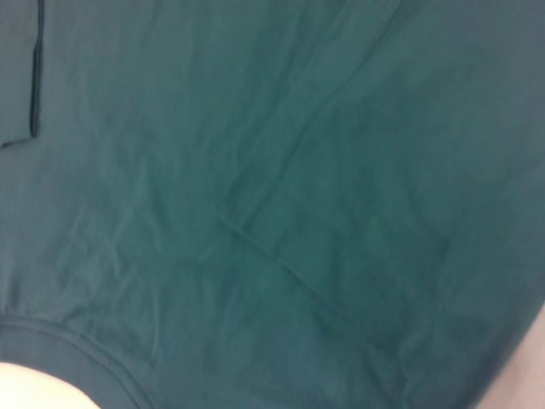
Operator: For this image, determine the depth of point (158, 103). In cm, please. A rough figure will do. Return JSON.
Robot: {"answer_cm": 30}
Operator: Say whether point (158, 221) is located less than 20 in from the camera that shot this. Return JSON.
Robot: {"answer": true}
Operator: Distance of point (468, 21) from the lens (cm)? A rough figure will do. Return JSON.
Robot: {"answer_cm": 22}
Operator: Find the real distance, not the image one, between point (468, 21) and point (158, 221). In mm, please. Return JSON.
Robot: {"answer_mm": 179}
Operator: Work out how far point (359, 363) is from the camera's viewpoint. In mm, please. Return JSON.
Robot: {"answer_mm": 213}
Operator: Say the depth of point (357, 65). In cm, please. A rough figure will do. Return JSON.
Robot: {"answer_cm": 24}
